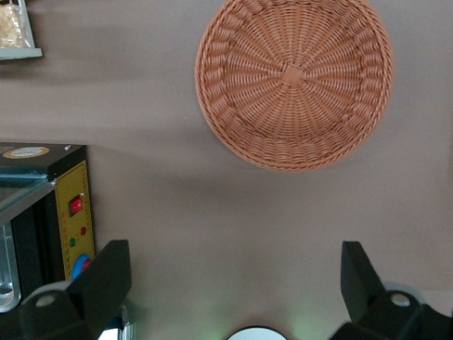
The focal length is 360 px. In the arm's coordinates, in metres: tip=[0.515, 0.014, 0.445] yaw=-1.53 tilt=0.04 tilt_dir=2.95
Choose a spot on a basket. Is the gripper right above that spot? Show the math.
Basket: at (293, 71)
Where the gripper would land: (258, 108)
Error right in the picture ≈ 0.056 m
Error up in the picture ≈ 0.060 m
Picture right, in the arm's axes = (cos(yaw), sin(yaw)) = (cos(-1.53), sin(-1.53)) = (0.041, -0.999)
Picture up, in the arm's axes = (-sin(yaw), cos(yaw)) = (0.999, 0.041)
Move = error right × picture right + error up × picture up = 0.056 × (0.041, -0.999) + 0.060 × (0.999, 0.041) = (0.062, -0.053) m
Goal = tip + move = (0.515, 0.014) + (0.062, -0.053) = (0.577, -0.039) m
Length of the move = √(0.062² + (-0.053)²) = 0.082 m
Lined up (within 0.02 m)? 0.082 ≥ 0.02, so no
